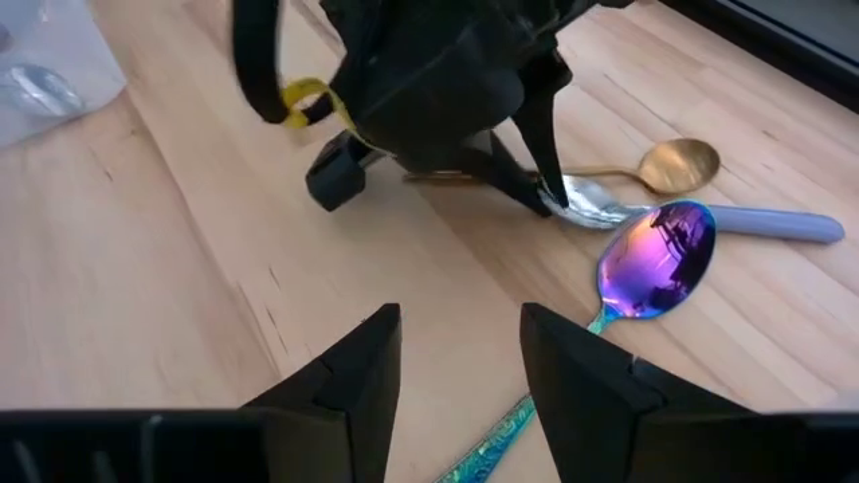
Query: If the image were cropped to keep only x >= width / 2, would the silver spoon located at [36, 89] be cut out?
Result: Yes.
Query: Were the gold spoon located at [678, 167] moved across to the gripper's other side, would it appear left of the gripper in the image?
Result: Yes.
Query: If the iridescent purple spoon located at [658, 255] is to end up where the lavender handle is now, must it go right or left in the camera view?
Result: Right.
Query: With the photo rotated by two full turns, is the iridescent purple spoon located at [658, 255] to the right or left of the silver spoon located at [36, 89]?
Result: Right.
